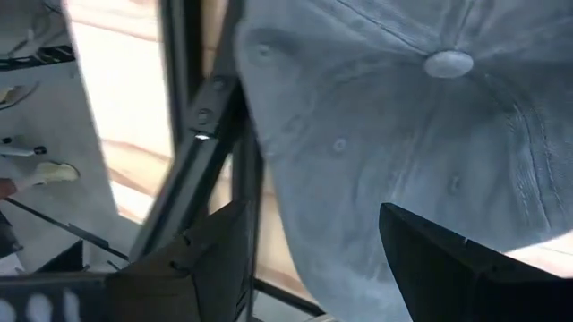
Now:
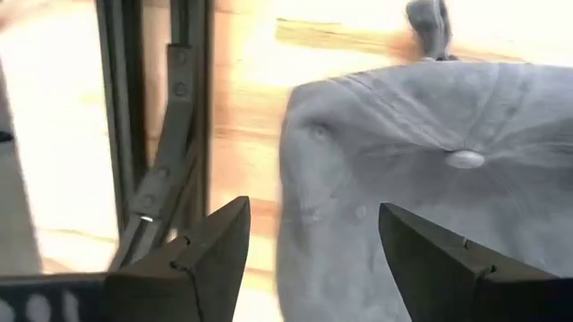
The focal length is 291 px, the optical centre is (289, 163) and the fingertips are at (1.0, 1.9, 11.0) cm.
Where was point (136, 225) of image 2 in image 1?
[191, 143]
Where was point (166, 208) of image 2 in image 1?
[222, 126]
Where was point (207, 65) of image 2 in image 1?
out of view
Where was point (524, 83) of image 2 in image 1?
out of view
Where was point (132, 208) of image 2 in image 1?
[187, 124]
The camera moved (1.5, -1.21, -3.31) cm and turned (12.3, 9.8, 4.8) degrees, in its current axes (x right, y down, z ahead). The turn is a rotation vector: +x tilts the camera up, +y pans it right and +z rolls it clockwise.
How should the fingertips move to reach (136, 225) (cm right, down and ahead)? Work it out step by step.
Match in image 1: (191, 143)
Lens distortion: small
Without the rotation = (191, 143) rotated by (-12.3, -9.8, -4.8) degrees = (131, 218)
Shift in y = 218 − 225 = -7 px, too small to triangulate
Estimated depth ≈ 20.2 cm
Right of the camera = (x − centre x) × depth / focal length = (136 − 289) × 20.2 / 291 = -10.6 cm
Down from the camera = (y − centre y) × depth / focal length = (225 − 163) × 20.2 / 291 = 4.3 cm
Offset = (right, down, depth) − fingertips = (-10.6, 4.3, 20.2) − (1.0, 1.9, 11.0) = (-11.6, 2.4, 9.2) cm
Between the fingers? no
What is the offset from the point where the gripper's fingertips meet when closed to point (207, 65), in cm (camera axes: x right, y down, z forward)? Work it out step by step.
Match in image 1: out of view, so can't triangulate
Estimated depth ≈ 21.2 cm
Right of the camera = (x − centre x) × depth / focal length = (207 − 289) × 21.2 / 291 = -6.0 cm
Down from the camera = (y − centre y) × depth / focal length = (65 − 163) × 21.2 / 291 = -7.1 cm
Offset = (right, down, depth) − fingertips = (-6.0, -7.1, 21.2) − (1.0, 1.9, 11.0) = (-7.0, -9.0, 10.2) cm
Between the fingers? no
